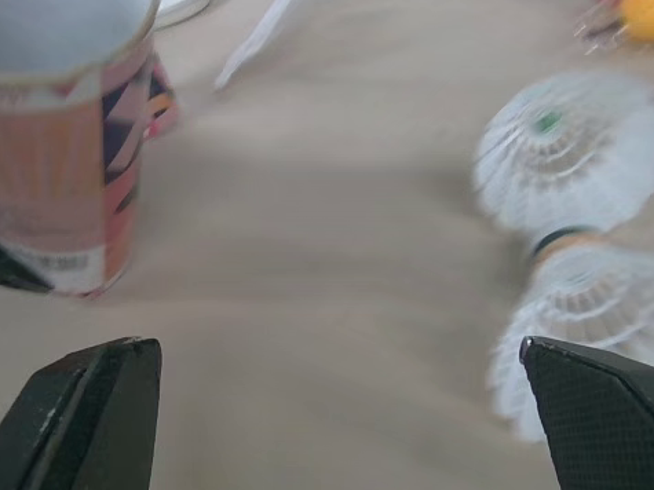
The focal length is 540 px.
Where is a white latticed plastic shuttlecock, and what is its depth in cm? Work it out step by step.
Position in the image: (578, 150)
Edge pixels: (569, 73), (578, 223)
Apparent span = √((578 - 569)² + (223 - 73)²) = 150 px
Actual span ≈ 5.9 cm
Distance from the camera = focal length × actual span / apparent span = 540 × 5.9 / 150 = 21.2 cm
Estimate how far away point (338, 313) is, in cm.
20.1
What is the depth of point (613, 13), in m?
0.283
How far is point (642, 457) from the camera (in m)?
0.068
